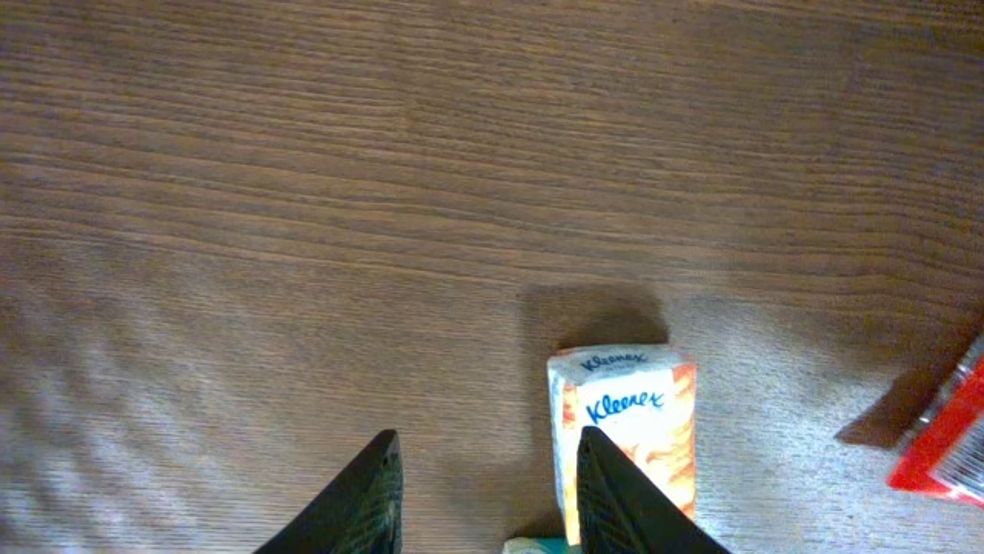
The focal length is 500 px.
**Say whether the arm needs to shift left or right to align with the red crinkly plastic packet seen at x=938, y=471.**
Right

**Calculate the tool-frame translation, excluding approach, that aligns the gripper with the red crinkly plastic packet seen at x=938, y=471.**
Right 198 millimetres / down 101 millimetres

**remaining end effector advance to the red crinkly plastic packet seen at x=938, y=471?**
89 millimetres

